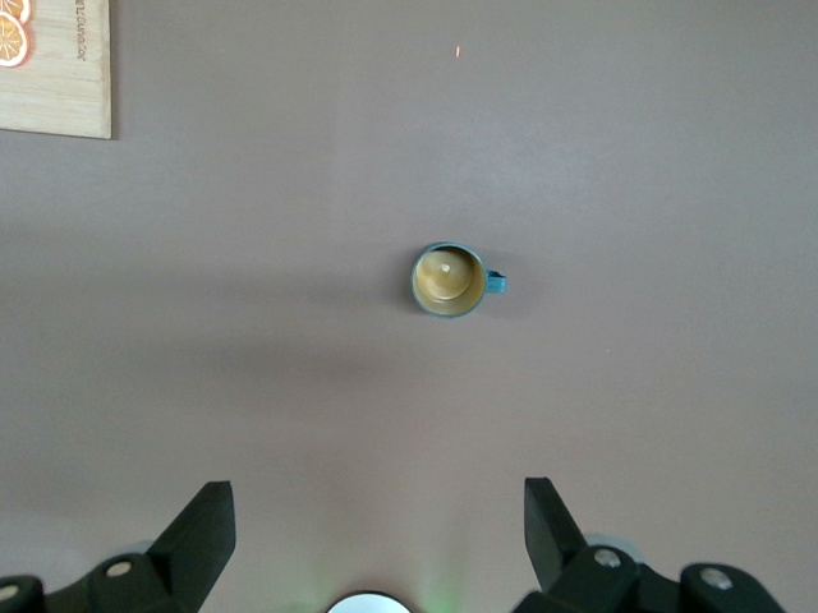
Does the cup measure less than 0.07 meters from side to side?
no
Looking at this photo, what's the depth of the cup? In m, please.
0.633
how far between the cup at (453, 280) and the small handle at (495, 281)
In m, please.
0.056
If I'm looking through this camera, how far away is the small handle? In m, please.
0.609
